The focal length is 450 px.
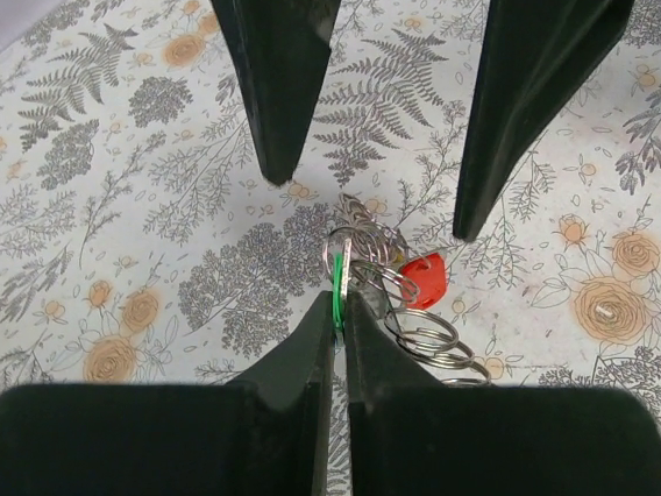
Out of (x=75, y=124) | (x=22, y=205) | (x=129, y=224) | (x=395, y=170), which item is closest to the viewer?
(x=395, y=170)

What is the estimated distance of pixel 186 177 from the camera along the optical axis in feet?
1.205

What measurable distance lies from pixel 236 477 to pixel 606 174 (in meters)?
0.333

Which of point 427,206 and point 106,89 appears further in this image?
point 106,89

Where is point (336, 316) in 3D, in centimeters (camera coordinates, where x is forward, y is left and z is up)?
(12.6, -0.2, -1.9)

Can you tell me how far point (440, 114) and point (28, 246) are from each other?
34.5 cm

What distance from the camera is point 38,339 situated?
1.107 feet

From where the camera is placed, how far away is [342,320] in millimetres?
125

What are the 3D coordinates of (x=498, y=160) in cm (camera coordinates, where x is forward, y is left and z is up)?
(11.1, -4.2, 2.2)

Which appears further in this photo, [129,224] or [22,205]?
[22,205]

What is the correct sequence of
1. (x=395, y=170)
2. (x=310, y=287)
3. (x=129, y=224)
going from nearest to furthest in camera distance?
(x=310, y=287) < (x=395, y=170) < (x=129, y=224)

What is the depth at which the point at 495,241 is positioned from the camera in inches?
11.59

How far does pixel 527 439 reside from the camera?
32 mm

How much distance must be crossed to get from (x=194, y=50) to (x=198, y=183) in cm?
14.8

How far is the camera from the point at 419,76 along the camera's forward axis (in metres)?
0.359

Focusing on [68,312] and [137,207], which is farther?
[137,207]

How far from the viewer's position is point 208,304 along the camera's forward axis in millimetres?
320

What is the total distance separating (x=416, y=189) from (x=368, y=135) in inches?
2.40

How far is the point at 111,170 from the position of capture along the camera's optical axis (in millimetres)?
387

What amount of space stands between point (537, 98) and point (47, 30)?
0.538 m

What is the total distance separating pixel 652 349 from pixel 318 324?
9.32 inches

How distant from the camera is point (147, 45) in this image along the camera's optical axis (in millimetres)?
441

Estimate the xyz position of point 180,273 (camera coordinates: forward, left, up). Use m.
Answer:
(0.334, 0.108, -0.018)
